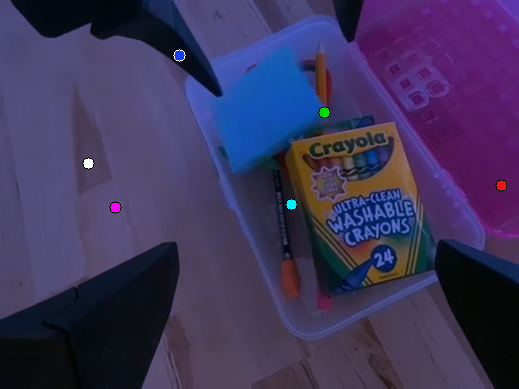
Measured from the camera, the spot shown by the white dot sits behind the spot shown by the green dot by 2.7 inches.
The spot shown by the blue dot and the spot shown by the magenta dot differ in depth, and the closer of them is the spot shown by the blue dot.
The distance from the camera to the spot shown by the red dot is 9.3 inches.
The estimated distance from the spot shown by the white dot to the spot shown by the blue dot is 7.3 inches.
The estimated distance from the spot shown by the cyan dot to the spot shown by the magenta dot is 5.7 inches.
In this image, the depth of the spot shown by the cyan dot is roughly 10.4 inches.
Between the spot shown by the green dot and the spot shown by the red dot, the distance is 5.3 inches.
